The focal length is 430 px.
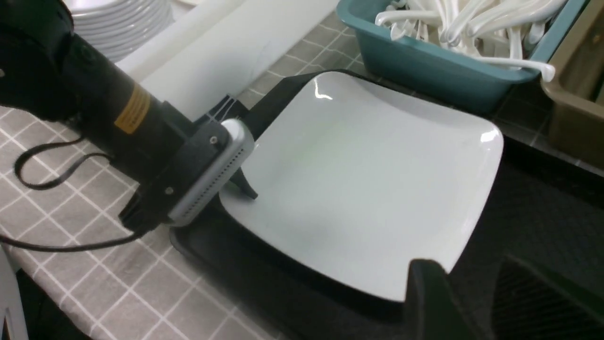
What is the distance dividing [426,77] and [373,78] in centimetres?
8.1

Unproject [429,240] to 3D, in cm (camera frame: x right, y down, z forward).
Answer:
(11.4, 5.9, 40.9)

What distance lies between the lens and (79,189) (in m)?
0.481

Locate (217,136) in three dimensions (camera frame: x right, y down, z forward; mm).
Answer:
(-64, -29, 295)

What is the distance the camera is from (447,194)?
0.437 metres

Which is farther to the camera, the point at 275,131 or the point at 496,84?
the point at 275,131

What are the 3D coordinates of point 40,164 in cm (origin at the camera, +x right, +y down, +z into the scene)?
(-31.8, -1.6, 50.7)

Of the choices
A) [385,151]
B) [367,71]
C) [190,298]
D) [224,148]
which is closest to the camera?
[224,148]

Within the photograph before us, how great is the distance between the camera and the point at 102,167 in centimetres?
49.7

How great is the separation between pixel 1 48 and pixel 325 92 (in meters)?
0.342

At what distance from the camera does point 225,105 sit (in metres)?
0.382

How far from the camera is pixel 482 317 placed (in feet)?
1.209

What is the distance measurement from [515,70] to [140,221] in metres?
0.372

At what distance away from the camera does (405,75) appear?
513 mm

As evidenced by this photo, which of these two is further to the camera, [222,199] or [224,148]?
[222,199]

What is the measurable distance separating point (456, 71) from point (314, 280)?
0.256 m

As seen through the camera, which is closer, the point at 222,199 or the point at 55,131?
the point at 222,199

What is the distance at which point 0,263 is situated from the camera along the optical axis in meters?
0.443

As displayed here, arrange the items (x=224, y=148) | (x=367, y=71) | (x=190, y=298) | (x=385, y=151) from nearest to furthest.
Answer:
(x=224, y=148), (x=190, y=298), (x=385, y=151), (x=367, y=71)

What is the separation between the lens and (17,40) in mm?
257

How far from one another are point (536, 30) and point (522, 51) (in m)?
0.048

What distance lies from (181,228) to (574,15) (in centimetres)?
47.0

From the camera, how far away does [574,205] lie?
42.5cm
